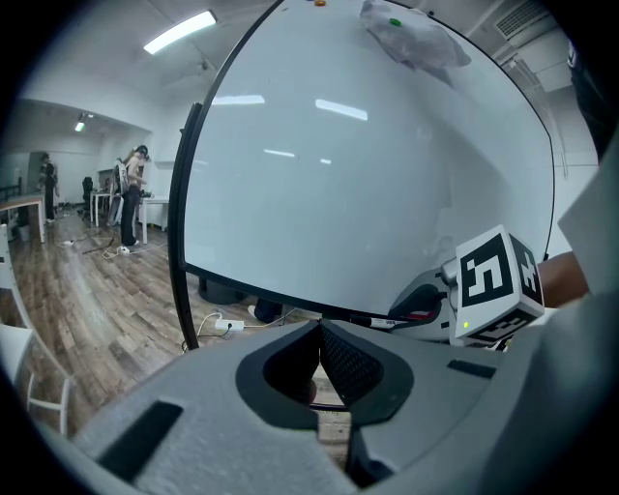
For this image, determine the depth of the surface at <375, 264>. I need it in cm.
22.4

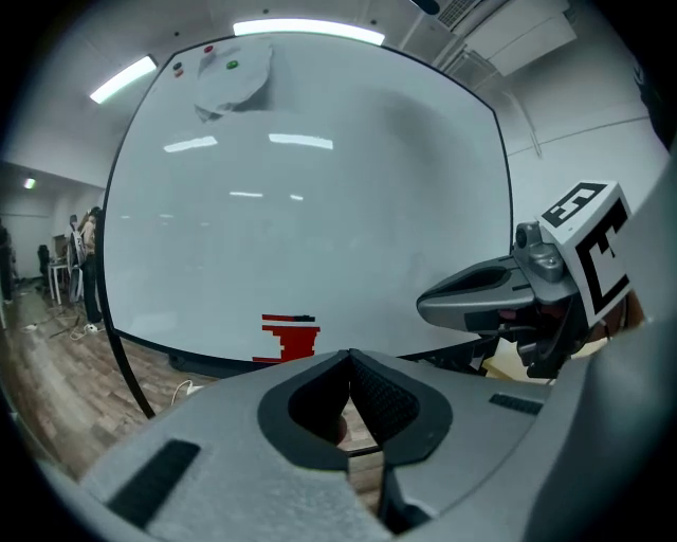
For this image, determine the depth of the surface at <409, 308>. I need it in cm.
32.1

